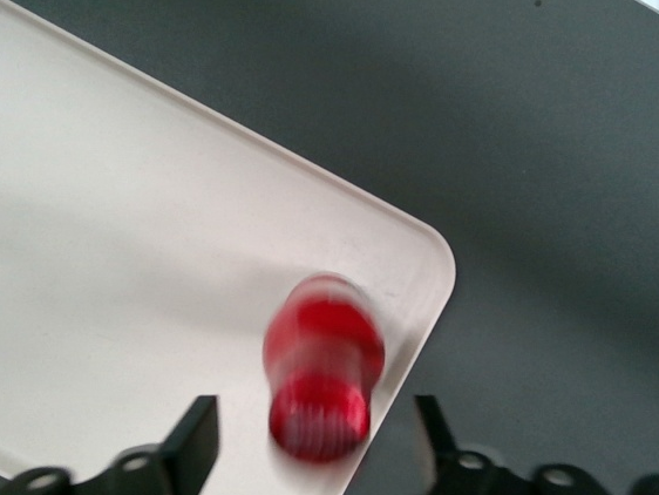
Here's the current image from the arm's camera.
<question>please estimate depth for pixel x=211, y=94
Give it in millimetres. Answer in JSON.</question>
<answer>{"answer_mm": 294}</answer>
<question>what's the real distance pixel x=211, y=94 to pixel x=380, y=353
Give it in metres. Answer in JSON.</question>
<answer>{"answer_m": 0.198}</answer>
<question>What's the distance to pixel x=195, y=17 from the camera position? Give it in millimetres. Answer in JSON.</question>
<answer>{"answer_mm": 292}</answer>
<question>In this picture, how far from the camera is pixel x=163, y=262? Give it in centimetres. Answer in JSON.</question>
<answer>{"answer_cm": 29.4}</answer>
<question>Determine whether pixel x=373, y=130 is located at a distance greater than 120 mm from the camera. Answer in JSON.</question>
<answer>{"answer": true}</answer>
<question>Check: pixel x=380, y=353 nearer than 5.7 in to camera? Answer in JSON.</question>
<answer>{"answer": false}</answer>
